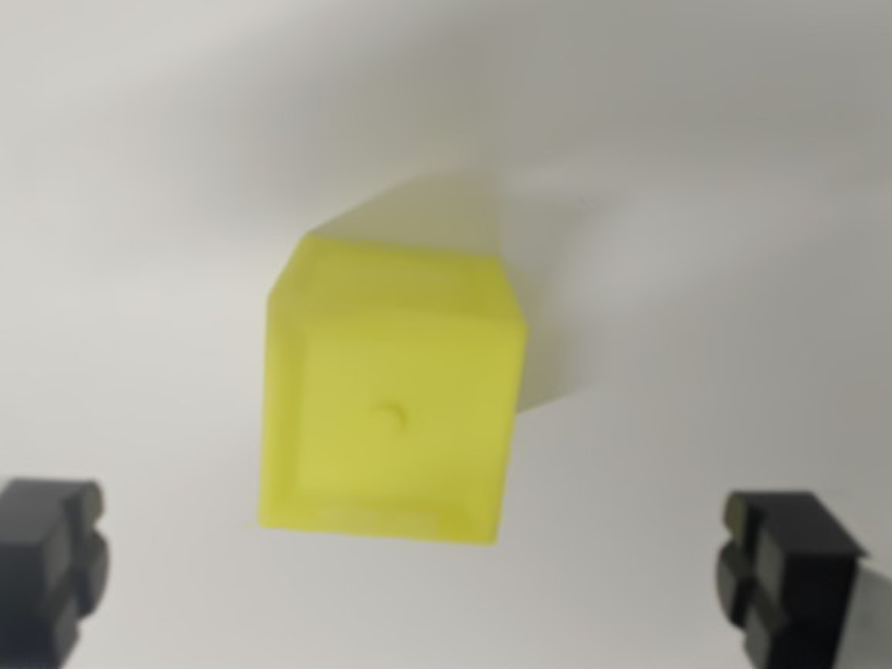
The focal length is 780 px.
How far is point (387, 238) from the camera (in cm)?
21.2
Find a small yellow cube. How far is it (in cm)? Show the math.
Position in the image: (396, 343)
Edges: (266, 378), (514, 403)
Size in the image = √((514 − 266)² + (403 − 378)²) = 249 px
Physical size ≈ 5.2 cm
Distance from the camera = focal length × physical size / size in the image = 780 × 5.2 / 249 = 16.3 cm
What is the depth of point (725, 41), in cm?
19.9
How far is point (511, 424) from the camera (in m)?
0.166
